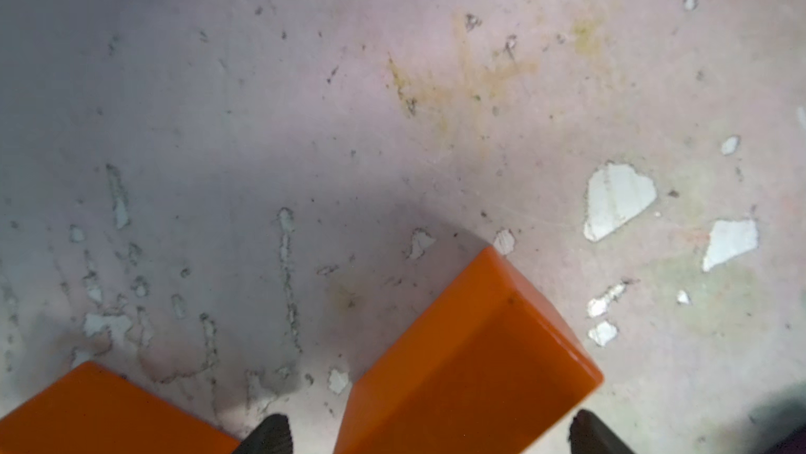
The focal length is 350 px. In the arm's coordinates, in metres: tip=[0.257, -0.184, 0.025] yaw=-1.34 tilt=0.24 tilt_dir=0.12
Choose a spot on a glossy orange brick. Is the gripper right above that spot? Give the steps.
Glossy orange brick: pixel (460, 371)
Going straight down, the gripper lands at: (431, 410)
Error right in the picture ≈ 0.006 m
Error up in the picture ≈ 0.022 m
Picture right, in the arm's axes = (cos(yaw), sin(yaw)) = (cos(-1.34), sin(-1.34)) = (0.229, -0.973)
Picture up, in the arm's axes = (-sin(yaw), cos(yaw)) = (0.973, 0.229)
Move = error right × picture right + error up × picture up = 0.006 × (0.229, -0.973) + 0.022 × (0.973, 0.229) = (0.023, -0.001) m
Goal = tip + move = (0.257, -0.184) + (0.023, -0.001) = (0.280, -0.185) m
Length of the move = √(0.023² + (-0.001)²) = 0.023 m
Lined up (within 0.02 m)? 0.023 ≥ 0.02, so no
